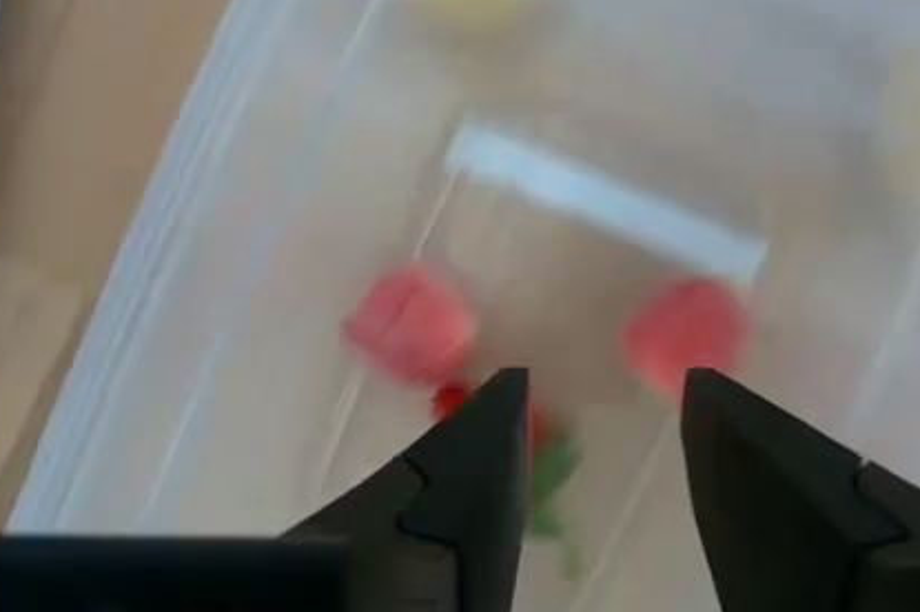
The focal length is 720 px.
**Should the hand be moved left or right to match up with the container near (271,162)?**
Left

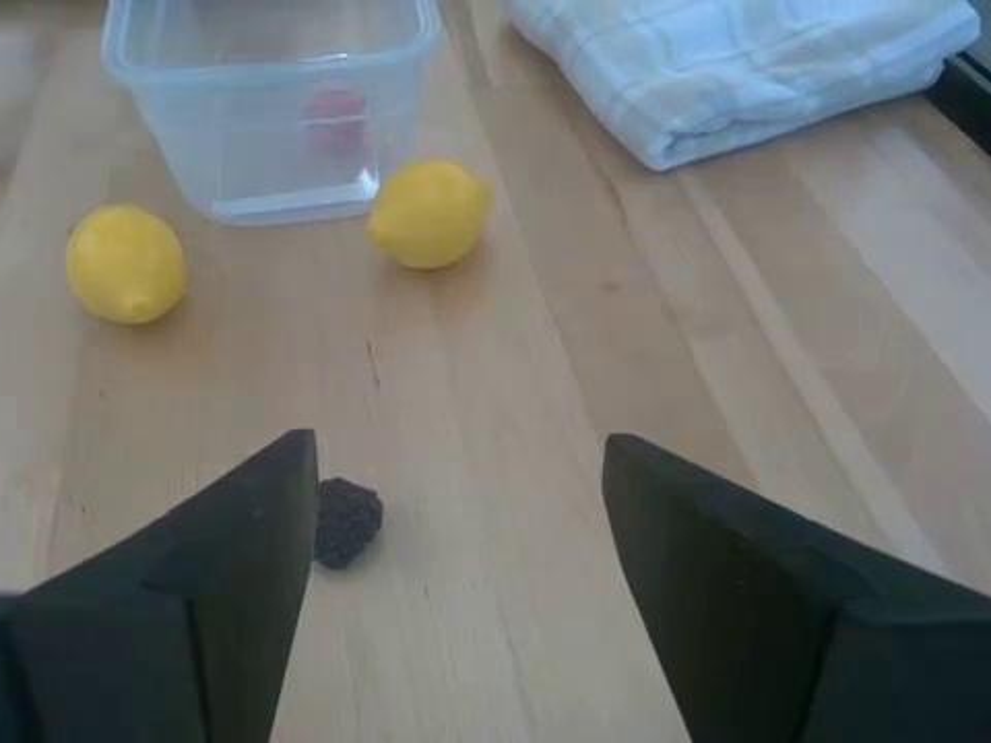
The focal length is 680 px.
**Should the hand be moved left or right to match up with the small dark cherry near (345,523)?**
Left

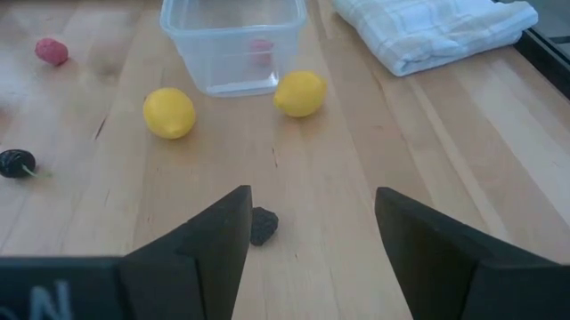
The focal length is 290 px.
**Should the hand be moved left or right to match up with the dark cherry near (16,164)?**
Left

